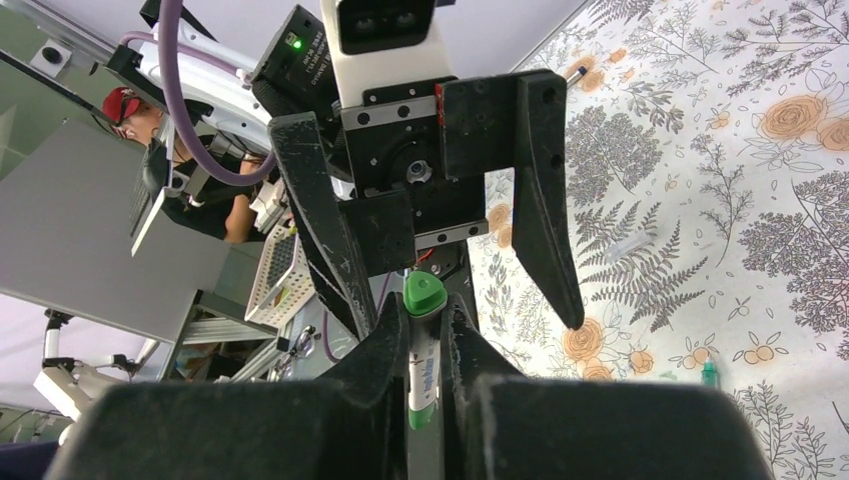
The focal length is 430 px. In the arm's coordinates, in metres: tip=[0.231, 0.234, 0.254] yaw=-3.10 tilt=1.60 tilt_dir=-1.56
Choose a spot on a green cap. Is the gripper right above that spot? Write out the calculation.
Green cap: pixel (426, 294)
Where the gripper would land: (719, 449)
Error right in the image ≈ 0.014 m, after correcting for the viewing angle (in raw pixels, the point is left of the landing spot)
Error up in the image ≈ -0.013 m, after correcting for the viewing angle (in raw pixels, the point is above the landing spot)
Image right, in the arm's axes = (cos(yaw), sin(yaw)) = (cos(-3.10), sin(-3.10)) = (-0.999, -0.042)
Image up, in the arm's axes = (-sin(yaw), cos(yaw)) = (0.042, -0.999)
Move = error right · image right + error up · image up = 0.014 · (-0.999, -0.042) + (-0.013) · (0.042, -0.999) = (-0.015, 0.012) m
New position = tip + move = (0.231, 0.234) + (-0.015, 0.012) = (0.216, 0.246) m
Distance to move = √((-0.015)² + 0.012²) = 0.019 m
Lined up (within 0.02 m)? 0.019 < 0.02, so yes
